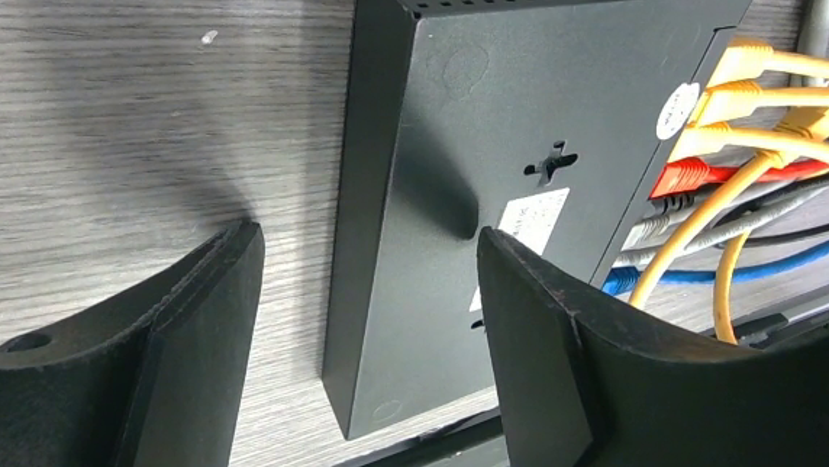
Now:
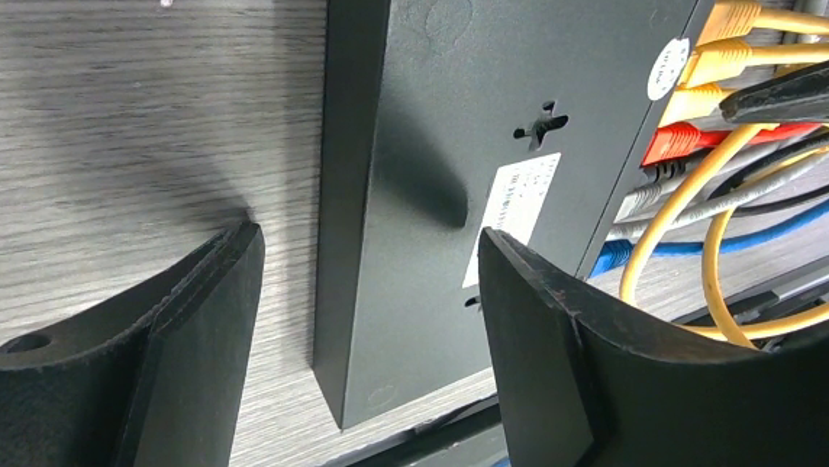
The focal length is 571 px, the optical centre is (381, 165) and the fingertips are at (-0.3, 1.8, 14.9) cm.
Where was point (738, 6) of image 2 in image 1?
[750, 49]
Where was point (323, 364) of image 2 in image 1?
[333, 374]
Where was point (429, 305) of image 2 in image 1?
[438, 325]
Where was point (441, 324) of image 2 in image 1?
[448, 343]
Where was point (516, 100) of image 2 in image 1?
[528, 141]
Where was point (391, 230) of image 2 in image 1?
[405, 253]
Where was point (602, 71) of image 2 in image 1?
[611, 114]
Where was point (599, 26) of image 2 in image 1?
[610, 73]
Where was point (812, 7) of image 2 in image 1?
[814, 43]
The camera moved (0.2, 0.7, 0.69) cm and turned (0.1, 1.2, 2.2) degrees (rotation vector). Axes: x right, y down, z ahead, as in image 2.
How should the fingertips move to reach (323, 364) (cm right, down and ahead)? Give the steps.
Match in image 1: (333, 374)
Lens distortion: small
With the camera's turn undone = (333, 374) rotated by (-0.1, -1.2, -2.2) degrees = (329, 377)
Shift in y = 377 - 364 = 13 px
Pixels from centre = 377 - 165 = 212 px
Depth = (focal length * move down - pixels from centre * move ahead) / shift = (571 * 0.7 - 212 * 0.69) / 13 = (399.7 - 146.28) / 13 = 253.42 / 13 = 19.5 cm
Right of the camera = (x - centre x) * depth / focal length = (323 - 381) * 19.5 / 571 = -2.0 cm
Down from the camera = (y - centre y) * depth / focal length = (364 - 165) * 19.5 / 571 = 6.8 cm
From the fingertips = (right, down, depth) - fingertips = (-2.0, 6.8, 19.5) - (-0.3, 1.8, 14.9) = (-1.7, 5.0, 4.6) cm
Between the fingers? no
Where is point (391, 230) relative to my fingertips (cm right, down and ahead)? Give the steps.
Match in image 1: (405, 253)
Lens distortion: small
With the camera's turn undone = (405, 253) rotated by (-0.1, -1.2, -2.2) degrees = (396, 253)
Shift in y = 253 - 230 = 23 px
Pixels from centre = 253 - 165 = 88 px
Depth = (focal length * move down - pixels from centre * move ahead) / shift = (571 * 0.7 - 88 * 0.69) / 23 = (399.7 - 60.72) / 23 = 338.98 / 23 = 14.7 cm
Right of the camera = (x - centre x) * depth / focal length = (391 - 381) * 14.7 / 571 = 0.3 cm
Down from the camera = (y - centre y) * depth / focal length = (230 - 165) * 14.7 / 571 = 1.7 cm
From the fingertips = (right, down, depth) - fingertips = (0.3, 1.7, 14.7) - (-0.3, 1.8, 14.9) = (0.6, -0.1, -0.2) cm
Between the fingers? yes
